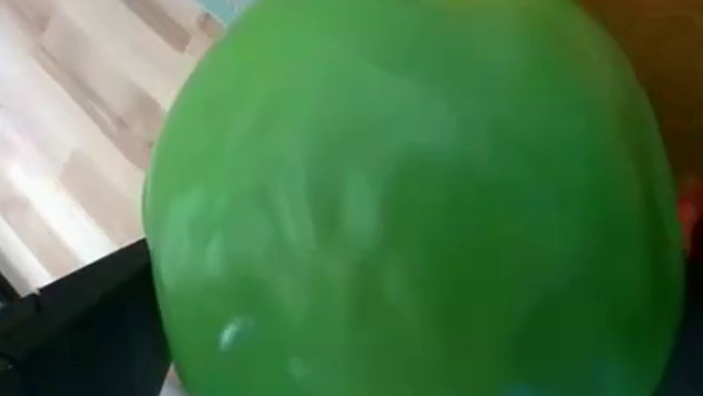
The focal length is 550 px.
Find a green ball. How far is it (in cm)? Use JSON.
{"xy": [408, 182], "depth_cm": 6.2}
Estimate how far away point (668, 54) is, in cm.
10.5
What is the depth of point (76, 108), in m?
0.462
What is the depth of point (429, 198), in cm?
6.1
